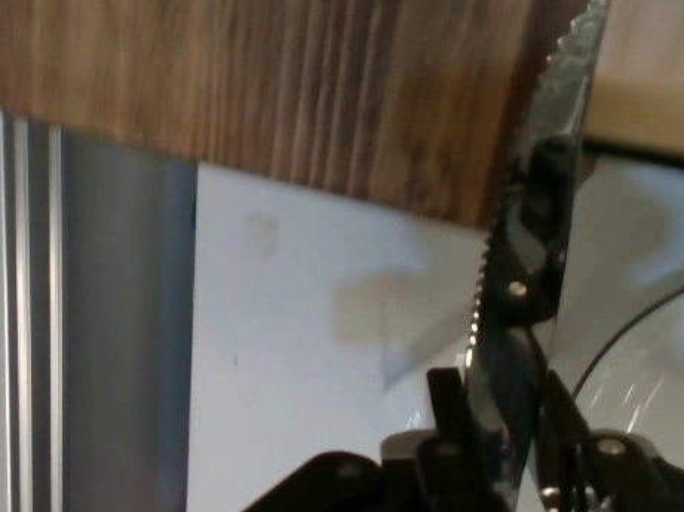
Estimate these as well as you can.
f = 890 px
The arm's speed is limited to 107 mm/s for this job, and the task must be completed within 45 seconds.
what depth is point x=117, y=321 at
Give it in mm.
691 mm.
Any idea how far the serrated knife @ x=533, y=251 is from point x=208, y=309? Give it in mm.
326 mm.
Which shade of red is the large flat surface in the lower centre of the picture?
It is white, not red.
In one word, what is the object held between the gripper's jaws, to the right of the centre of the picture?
Knife
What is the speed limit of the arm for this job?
107 mm/s
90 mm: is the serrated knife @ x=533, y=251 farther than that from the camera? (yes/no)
Yes.
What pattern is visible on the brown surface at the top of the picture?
Streaked wood grain
